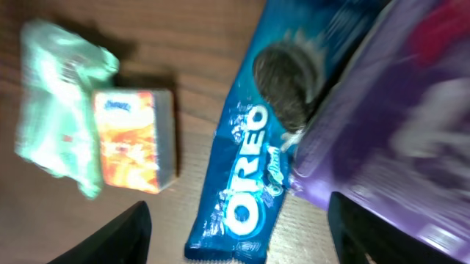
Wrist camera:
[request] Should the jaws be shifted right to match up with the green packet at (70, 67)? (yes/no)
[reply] No.
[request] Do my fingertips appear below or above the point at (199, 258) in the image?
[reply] Above.
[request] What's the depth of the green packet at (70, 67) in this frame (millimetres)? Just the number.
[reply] 164
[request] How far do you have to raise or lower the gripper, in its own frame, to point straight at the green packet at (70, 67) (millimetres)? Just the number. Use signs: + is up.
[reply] 43
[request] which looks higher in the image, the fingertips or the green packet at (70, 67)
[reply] The green packet at (70, 67).
